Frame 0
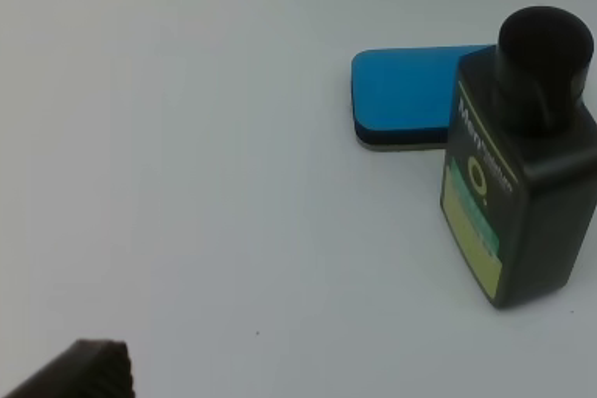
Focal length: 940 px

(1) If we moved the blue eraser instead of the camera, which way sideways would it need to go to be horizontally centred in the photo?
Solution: left
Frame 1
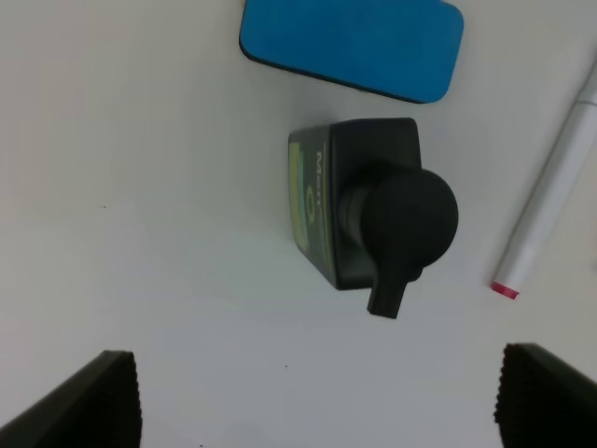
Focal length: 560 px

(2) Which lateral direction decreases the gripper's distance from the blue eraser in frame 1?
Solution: right
